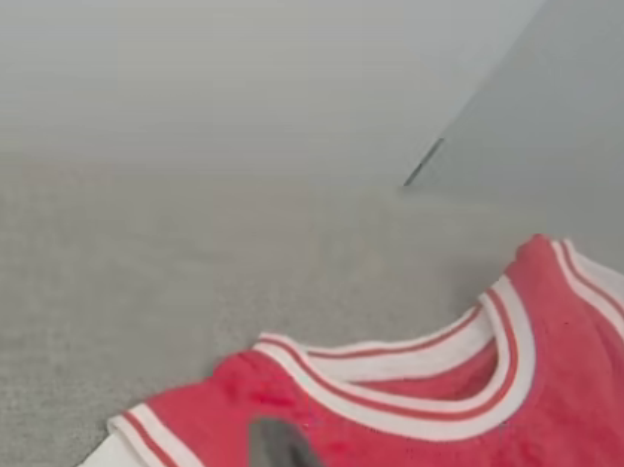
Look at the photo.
**Compare the spot at <447, 153> with the spot at <97, 40>: which one is closer to the camera?**
Pretty sure it's the spot at <97, 40>.

**Compute the depth of the spot at <185, 429> in camera coordinates.**
9.6 inches.

**what is distance between the spot at <206, 324> and the spot at <97, 40>**
Somewhere around 12.9 inches.

**Looking at this photo, would you say the spot at <206, 324> is nearer to the camera than the spot at <483, 329>? Return a boolean.**
True

**how far is it the spot at <447, 153> to the spot at <483, 329>**
Around 22.1 inches.

**So which is further, the spot at <5, 168> or the spot at <547, 167>?**
My answer is the spot at <547, 167>.

**I'd like to know the distance between the spot at <185, 429> and the spot at <5, 168>.**
Close to 6.7 inches.

